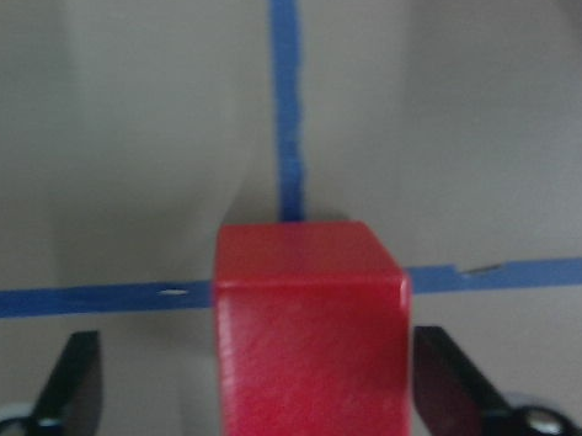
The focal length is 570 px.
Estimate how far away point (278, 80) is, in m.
0.183
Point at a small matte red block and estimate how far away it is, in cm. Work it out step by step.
Position in the image: (313, 297)
Opposite edges: (218, 328), (409, 328)
Apparent span = 409 − 218 = 191 px
Real span ≈ 4.8 cm
Depth = focal length × real span / apparent span = 570 × 4.8 / 191 = 14.3 cm
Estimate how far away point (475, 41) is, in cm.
18.2
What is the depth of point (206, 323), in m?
0.196
